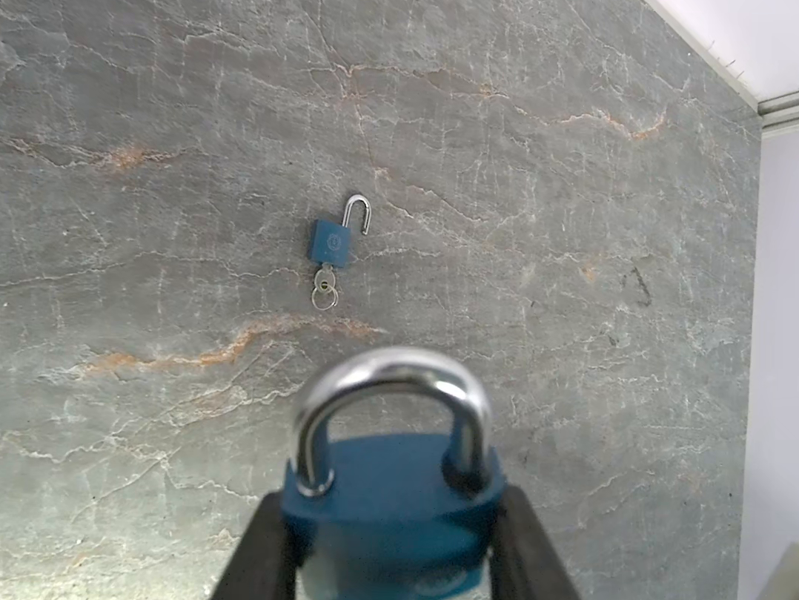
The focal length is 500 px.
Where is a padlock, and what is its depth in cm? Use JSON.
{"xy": [389, 501], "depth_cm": 8.0}
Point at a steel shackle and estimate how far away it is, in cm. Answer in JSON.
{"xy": [394, 368], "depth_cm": 7.3}
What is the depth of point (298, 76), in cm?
32.5
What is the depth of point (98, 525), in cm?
24.7
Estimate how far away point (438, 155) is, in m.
0.380
